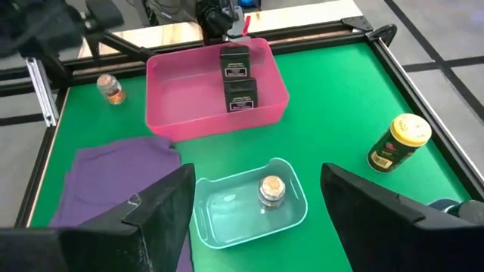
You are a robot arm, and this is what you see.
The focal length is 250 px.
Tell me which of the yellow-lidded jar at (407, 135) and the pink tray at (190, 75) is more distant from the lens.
The pink tray.

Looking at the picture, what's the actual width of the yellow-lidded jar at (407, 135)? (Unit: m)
0.050 m.

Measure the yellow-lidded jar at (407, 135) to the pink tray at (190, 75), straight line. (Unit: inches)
17.1 in.

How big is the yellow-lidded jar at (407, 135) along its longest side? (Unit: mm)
111 mm.

